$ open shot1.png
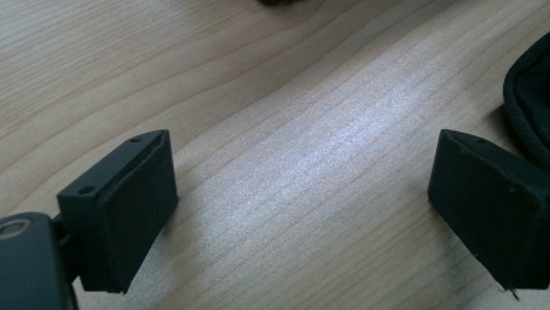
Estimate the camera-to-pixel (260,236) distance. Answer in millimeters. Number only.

97

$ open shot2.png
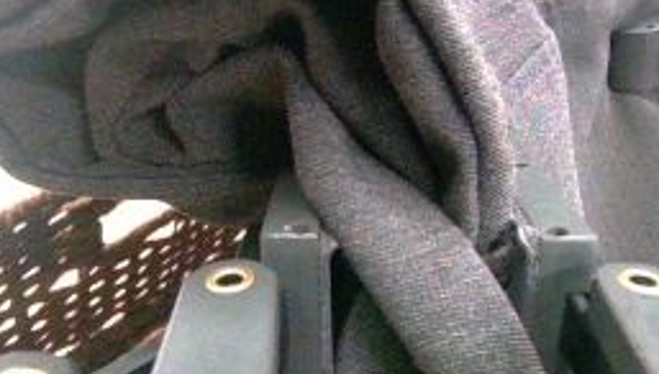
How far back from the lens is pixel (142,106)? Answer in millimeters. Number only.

103

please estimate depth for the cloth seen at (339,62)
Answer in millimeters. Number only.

91

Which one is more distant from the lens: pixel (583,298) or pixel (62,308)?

pixel (62,308)

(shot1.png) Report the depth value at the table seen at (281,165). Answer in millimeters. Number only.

106

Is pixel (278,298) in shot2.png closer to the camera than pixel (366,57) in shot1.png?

Yes.

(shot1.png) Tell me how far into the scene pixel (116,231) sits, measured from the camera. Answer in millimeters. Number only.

66

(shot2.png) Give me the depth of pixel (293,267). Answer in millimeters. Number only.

83

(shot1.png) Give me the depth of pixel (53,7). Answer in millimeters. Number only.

137

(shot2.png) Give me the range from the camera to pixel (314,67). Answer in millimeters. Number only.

92

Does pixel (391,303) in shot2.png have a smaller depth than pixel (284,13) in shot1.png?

Yes.

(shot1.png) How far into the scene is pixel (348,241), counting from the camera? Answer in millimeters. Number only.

96

